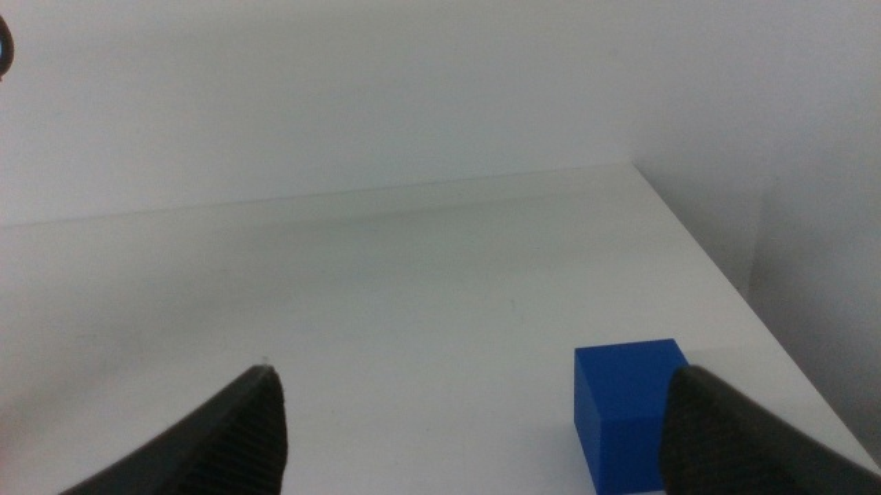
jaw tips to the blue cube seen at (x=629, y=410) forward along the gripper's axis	13 centimeters
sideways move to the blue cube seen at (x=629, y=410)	Right 8 centimeters
